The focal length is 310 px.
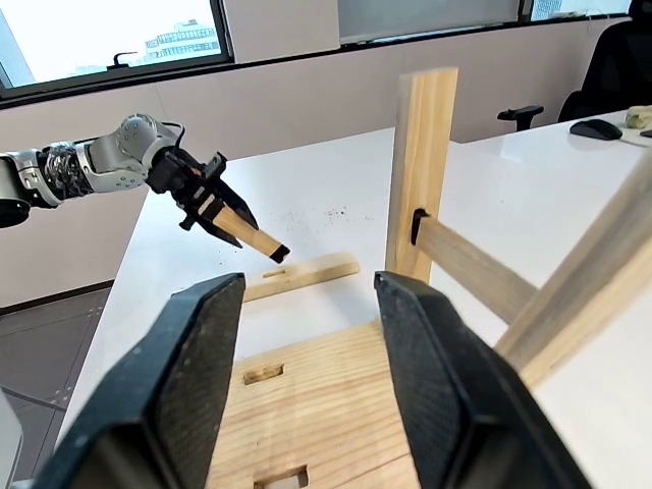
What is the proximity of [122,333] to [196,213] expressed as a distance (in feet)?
0.547

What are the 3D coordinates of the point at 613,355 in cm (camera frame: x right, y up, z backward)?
(24.6, -7.8, -25.6)

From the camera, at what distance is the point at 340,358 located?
0.268 m

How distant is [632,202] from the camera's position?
0.098 meters

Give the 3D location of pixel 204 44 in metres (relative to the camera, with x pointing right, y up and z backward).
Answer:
(-0.475, 0.894, -1.270)

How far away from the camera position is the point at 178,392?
6.0cm

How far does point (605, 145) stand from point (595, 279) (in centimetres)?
74.8

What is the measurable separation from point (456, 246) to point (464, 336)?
0.478 feet

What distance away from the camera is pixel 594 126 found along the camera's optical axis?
671mm

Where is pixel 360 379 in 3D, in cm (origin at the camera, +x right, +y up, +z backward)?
(3.2, -9.4, -24.7)

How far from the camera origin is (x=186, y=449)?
64mm

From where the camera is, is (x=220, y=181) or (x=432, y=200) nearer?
(x=432, y=200)

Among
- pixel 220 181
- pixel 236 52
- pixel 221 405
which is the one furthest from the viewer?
pixel 236 52

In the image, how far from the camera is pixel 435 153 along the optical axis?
209 mm

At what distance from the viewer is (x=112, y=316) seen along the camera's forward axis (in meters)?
0.391

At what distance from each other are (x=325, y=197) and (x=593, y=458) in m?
0.501

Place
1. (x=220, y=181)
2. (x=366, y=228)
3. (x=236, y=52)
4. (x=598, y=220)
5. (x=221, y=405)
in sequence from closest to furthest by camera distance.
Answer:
(x=221, y=405) < (x=598, y=220) < (x=220, y=181) < (x=366, y=228) < (x=236, y=52)

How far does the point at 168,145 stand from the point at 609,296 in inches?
15.91

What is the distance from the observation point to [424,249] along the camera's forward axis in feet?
0.737

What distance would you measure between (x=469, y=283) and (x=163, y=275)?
41.1cm

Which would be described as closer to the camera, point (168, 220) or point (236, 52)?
point (168, 220)

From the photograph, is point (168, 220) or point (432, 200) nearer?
point (432, 200)

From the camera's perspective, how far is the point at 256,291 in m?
0.380
